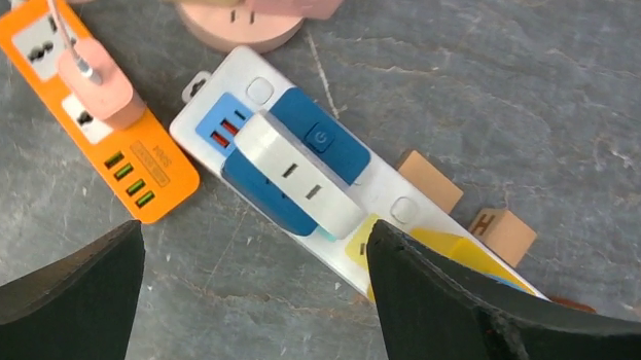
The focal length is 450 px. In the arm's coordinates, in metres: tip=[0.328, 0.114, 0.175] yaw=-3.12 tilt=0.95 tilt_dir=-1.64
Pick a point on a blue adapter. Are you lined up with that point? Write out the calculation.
Blue adapter: pixel (334, 141)
Spot straight below the gripper: (227, 214)
Gap right in the picture ≈ 0.052 m
Gap up in the picture ≈ 0.041 m
Picture right, in the arm's axes = (cos(yaw), sin(yaw)) = (cos(-3.12), sin(-3.12)) = (-1.000, -0.022)
Picture up, in the arm's axes = (-sin(yaw), cos(yaw)) = (0.022, -1.000)
Move = gap right × picture right + gap up × picture up = 0.052 × (-1.000, -0.022) + 0.041 × (0.022, -1.000) = (-0.051, -0.042) m
Target = tip + move = (0.328, 0.114) + (-0.051, -0.042) = (0.277, 0.072) m
Length of the move = √((-0.051)² + (-0.042)²) = 0.066 m
Lined up (within 0.02 m)? 0.066 ≥ 0.02, so no
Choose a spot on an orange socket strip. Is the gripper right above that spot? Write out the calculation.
Orange socket strip: pixel (30, 44)
Spot straight below the gripper: (227, 214)
Gap right in the picture ≈ -0.125 m
Gap up in the picture ≈ 0.106 m
Picture right, in the arm's axes = (cos(yaw), sin(yaw)) = (cos(-3.12), sin(-3.12)) = (-1.000, -0.022)
Picture up, in the arm's axes = (-sin(yaw), cos(yaw)) = (0.022, -1.000)
Move = gap right × picture right + gap up × picture up = -0.125 × (-1.000, -0.022) + 0.106 × (0.022, -1.000) = (0.127, -0.103) m
Target = tip + move = (0.328, 0.114) + (0.127, -0.103) = (0.455, 0.011) m
Length of the move = √(0.127² + (-0.103)²) = 0.164 m
Lined up (within 0.02 m)? 0.164 ≥ 0.02, so no
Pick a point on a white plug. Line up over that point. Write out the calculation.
White plug: pixel (293, 172)
Spot straight below the gripper: (227, 214)
Gap right in the picture ≈ 0.018 m
Gap up in the picture ≈ 0.021 m
Picture right, in the arm's axes = (cos(yaw), sin(yaw)) = (cos(-3.12), sin(-3.12)) = (-1.000, -0.022)
Picture up, in the arm's axes = (-sin(yaw), cos(yaw)) = (0.022, -1.000)
Move = gap right × picture right + gap up × picture up = 0.018 × (-1.000, -0.022) + 0.021 × (0.022, -1.000) = (-0.018, -0.021) m
Target = tip + move = (0.328, 0.114) + (-0.018, -0.021) = (0.310, 0.093) m
Length of the move = √((-0.018)² + (-0.021)²) = 0.028 m
Lined up before the move (within 0.02 m)? 0.028 ≥ 0.02, so no
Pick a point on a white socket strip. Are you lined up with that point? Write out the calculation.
White socket strip: pixel (402, 202)
Spot straight below the gripper: (227, 214)
Gap right in the picture ≈ 0.117 m
Gap up in the picture ≈ 0.008 m
Picture right, in the arm's axes = (cos(yaw), sin(yaw)) = (cos(-3.12), sin(-3.12)) = (-1.000, -0.022)
Picture up, in the arm's axes = (-sin(yaw), cos(yaw)) = (0.022, -1.000)
Move = gap right × picture right + gap up × picture up = 0.117 × (-1.000, -0.022) + 0.008 × (0.022, -1.000) = (-0.117, -0.011) m
Target = tip + move = (0.328, 0.114) + (-0.117, -0.011) = (0.211, 0.103) m
Length of the move = √((-0.117)² + (-0.011)²) = 0.118 m
Lined up (within 0.02 m)? 0.118 ≥ 0.02, so no
